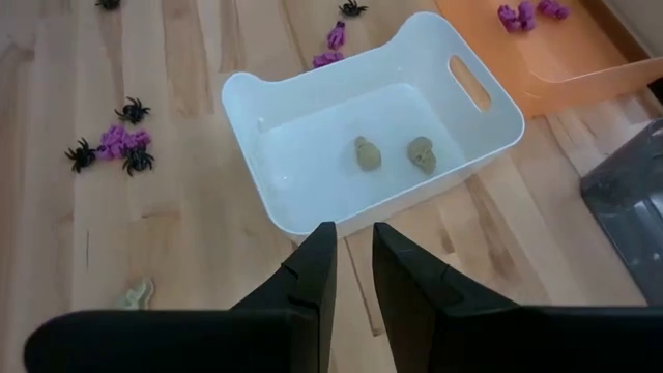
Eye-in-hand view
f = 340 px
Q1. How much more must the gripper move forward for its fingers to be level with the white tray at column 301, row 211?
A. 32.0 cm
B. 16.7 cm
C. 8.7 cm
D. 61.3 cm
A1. B. 16.7 cm

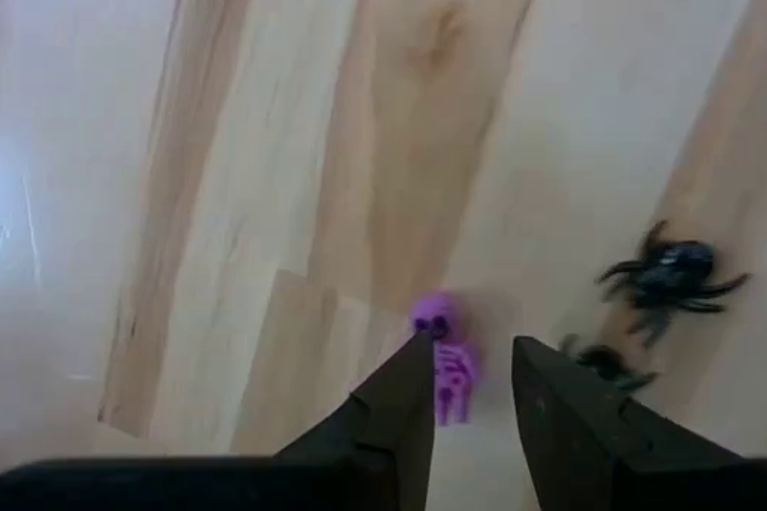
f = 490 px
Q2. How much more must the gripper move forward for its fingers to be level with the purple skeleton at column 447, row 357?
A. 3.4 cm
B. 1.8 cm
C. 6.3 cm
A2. B. 1.8 cm

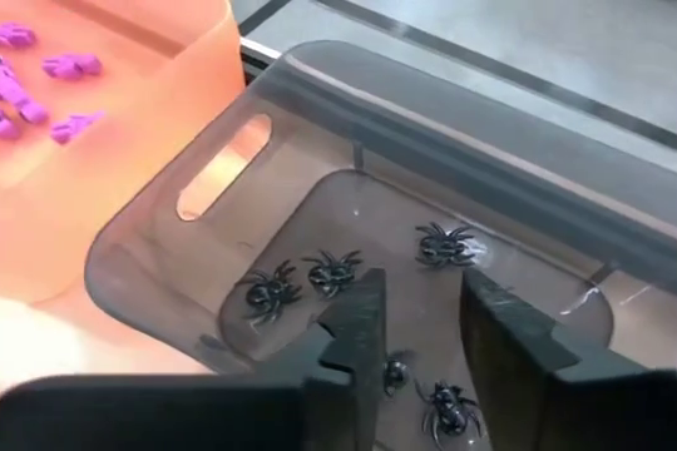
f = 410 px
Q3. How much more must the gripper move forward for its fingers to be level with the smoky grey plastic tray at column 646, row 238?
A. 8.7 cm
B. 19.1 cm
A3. A. 8.7 cm

